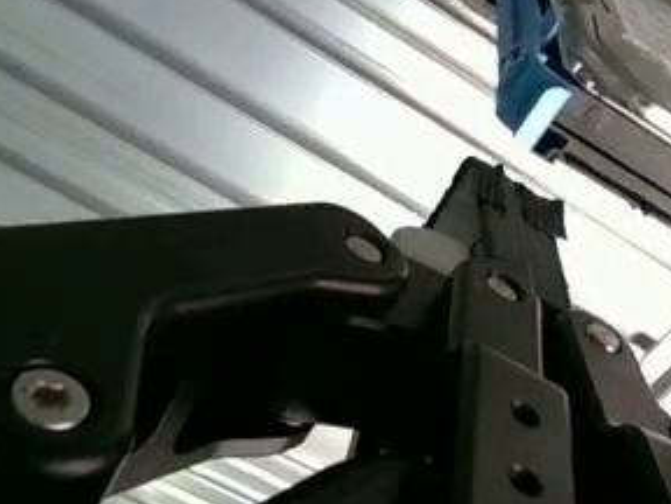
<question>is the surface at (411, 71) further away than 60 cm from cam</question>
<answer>No.</answer>
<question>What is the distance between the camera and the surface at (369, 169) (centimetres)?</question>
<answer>38.9 cm.</answer>
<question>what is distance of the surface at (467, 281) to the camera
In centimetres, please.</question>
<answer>11.8 cm.</answer>
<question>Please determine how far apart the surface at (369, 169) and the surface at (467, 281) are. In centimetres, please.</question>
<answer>27.3 cm.</answer>
